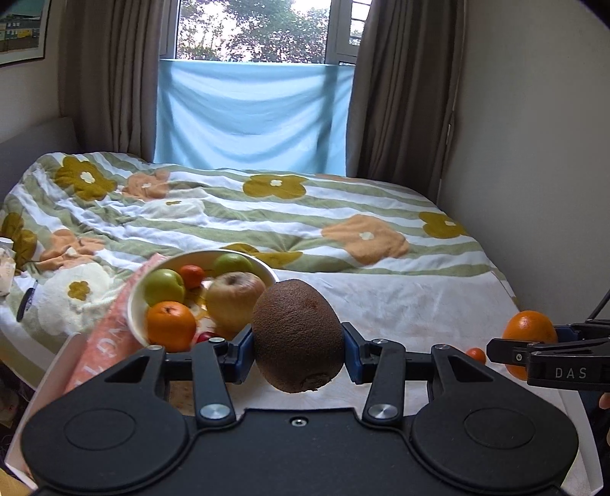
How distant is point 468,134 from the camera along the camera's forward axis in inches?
44.52

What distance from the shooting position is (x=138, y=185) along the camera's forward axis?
1.121 meters

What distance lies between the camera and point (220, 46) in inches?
47.32

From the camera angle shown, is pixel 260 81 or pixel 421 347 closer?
pixel 421 347

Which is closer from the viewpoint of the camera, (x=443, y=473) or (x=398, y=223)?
(x=443, y=473)

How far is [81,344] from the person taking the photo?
0.869 feet

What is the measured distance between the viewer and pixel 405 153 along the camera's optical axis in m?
1.429

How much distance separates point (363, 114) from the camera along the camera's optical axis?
4.377 ft

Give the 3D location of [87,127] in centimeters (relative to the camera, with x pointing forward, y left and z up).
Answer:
(116.7, 123.3, 80.3)

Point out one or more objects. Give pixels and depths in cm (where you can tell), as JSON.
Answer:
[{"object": "yellowish apple", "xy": [233, 298], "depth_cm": 30.0}, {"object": "small orange fruit", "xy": [477, 355]}, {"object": "brown kiwi", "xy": [297, 336], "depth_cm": 12.4}]

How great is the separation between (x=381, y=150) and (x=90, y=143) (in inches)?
66.90

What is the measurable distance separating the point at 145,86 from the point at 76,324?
4.371 ft

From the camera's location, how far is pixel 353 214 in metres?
1.050

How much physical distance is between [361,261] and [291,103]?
3.620 ft

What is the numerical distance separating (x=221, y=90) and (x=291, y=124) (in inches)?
17.94

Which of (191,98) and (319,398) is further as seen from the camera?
(191,98)

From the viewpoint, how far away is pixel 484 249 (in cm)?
108.4

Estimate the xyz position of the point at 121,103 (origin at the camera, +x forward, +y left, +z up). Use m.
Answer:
(1.149, 0.973, 0.889)
